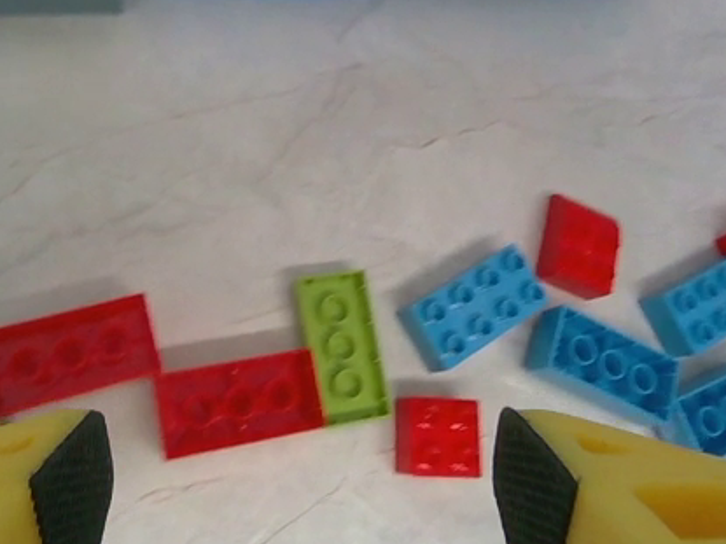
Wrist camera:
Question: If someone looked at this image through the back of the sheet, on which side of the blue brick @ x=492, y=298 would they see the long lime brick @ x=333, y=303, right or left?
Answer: right

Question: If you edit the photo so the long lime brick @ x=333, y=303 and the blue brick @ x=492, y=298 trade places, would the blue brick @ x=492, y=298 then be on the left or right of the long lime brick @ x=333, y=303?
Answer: left

